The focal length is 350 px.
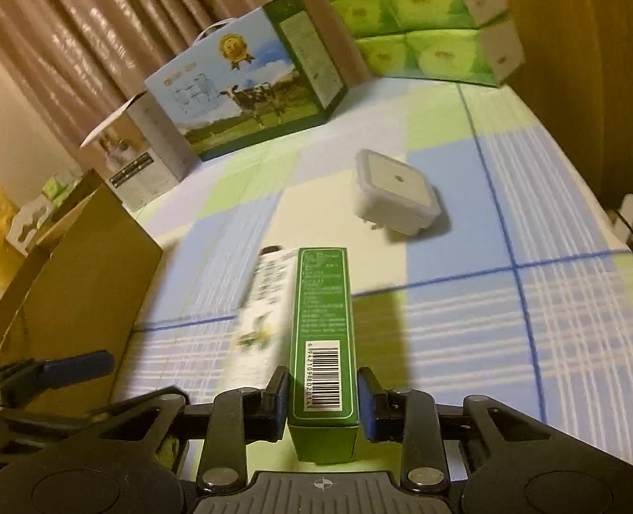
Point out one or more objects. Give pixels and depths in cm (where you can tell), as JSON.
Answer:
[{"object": "green carton", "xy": [323, 337], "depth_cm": 14.0}, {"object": "white medicine box", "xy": [263, 309]}, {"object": "checked tablecloth", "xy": [534, 324], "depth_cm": 17.5}]

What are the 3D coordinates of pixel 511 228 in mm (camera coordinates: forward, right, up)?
(228, 142, 24)

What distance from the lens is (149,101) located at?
1.894ft

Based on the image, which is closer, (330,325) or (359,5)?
(330,325)

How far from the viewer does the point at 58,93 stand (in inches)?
54.93

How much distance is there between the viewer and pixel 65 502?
0.121ft

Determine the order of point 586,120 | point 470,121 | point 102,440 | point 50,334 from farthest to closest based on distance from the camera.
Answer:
point 586,120 → point 470,121 → point 50,334 → point 102,440

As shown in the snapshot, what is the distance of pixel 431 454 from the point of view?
61 millimetres

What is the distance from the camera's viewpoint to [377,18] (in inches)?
16.99

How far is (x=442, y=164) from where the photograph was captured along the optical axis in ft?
1.026

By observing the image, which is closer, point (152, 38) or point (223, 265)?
point (223, 265)

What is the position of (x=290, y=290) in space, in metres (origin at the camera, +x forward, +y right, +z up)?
(0.161, -0.012, -0.015)

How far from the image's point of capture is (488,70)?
356 mm

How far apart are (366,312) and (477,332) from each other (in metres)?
0.078

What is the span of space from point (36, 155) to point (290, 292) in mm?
2228

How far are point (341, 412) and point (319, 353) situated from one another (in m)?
0.027

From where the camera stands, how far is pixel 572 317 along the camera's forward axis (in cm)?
16.4

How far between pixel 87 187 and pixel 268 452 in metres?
1.459
